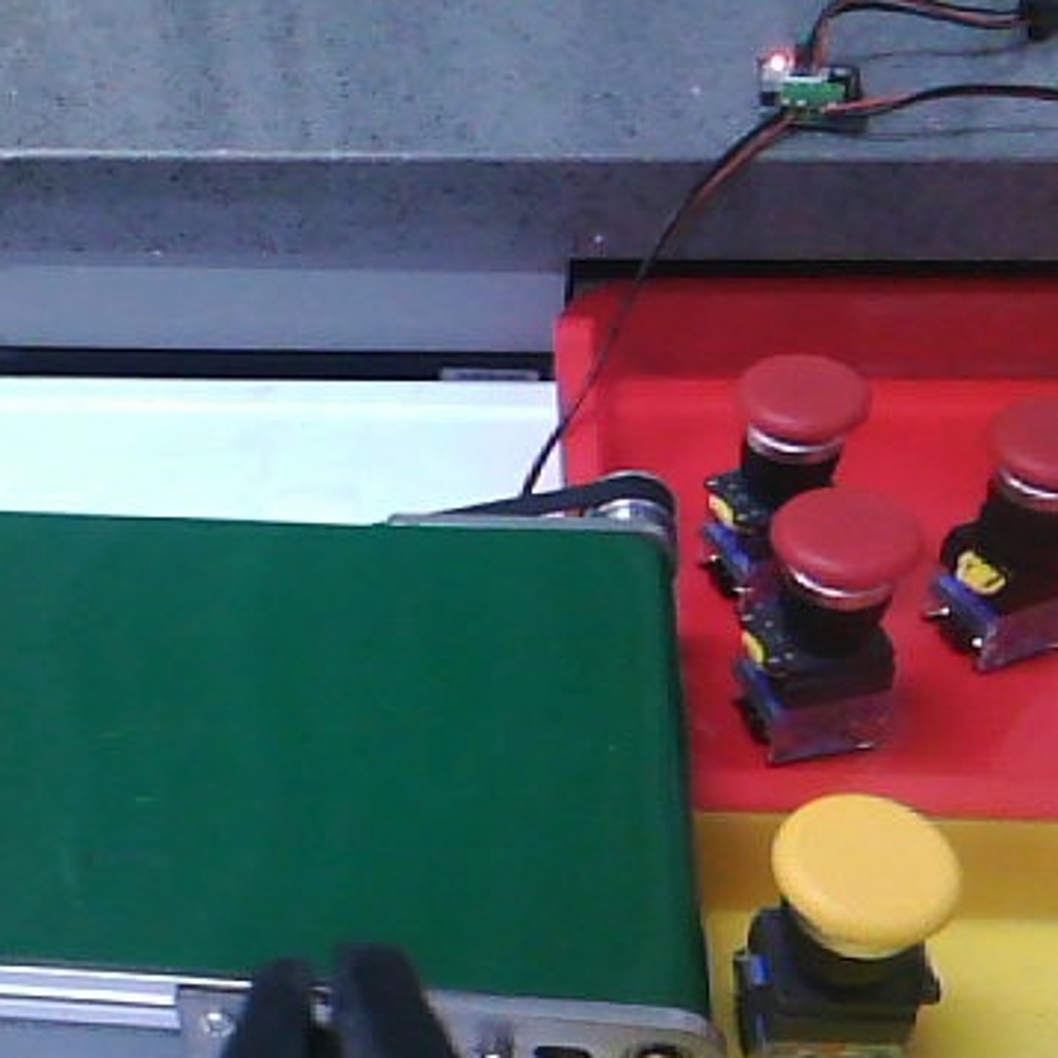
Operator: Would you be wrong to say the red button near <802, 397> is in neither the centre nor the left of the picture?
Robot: no
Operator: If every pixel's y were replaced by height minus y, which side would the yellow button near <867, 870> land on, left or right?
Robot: right
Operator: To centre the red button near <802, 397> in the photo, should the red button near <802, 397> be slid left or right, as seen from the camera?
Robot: left
